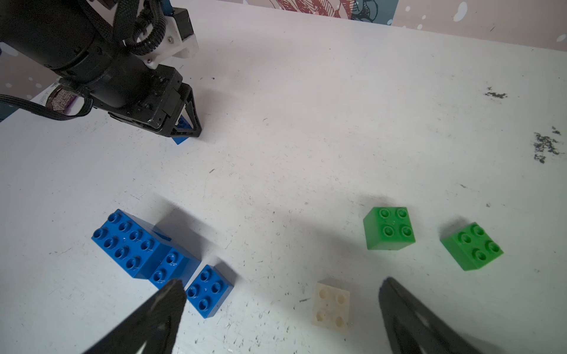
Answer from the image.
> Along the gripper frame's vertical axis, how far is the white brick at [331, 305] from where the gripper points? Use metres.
0.088 m down.
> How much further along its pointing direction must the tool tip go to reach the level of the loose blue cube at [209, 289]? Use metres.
~0.062 m.
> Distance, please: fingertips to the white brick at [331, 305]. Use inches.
~4.3 in.
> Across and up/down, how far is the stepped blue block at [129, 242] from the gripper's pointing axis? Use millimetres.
140 mm left, 45 mm down.
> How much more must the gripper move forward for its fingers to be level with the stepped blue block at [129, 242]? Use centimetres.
~7.3 cm.
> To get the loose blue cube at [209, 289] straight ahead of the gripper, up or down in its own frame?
Down.
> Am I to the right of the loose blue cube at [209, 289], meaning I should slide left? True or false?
True.
